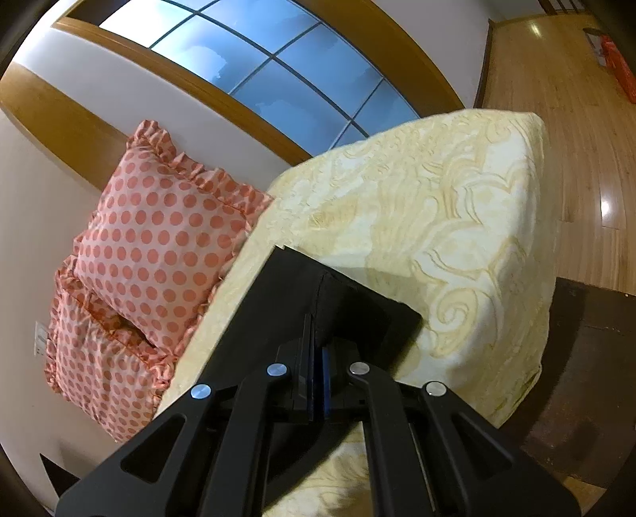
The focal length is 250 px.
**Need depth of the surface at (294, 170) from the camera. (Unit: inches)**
Estimated at 16.6 inches.

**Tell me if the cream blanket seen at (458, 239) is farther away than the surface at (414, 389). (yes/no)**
Yes.

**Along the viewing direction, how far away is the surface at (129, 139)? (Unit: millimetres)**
Maybe 450 millimetres.

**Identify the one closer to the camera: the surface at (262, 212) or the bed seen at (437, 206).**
The bed seen at (437, 206).

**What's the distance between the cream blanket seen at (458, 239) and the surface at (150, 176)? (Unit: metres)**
About 0.537 metres apart.

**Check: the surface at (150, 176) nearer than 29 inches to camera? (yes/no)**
Yes.

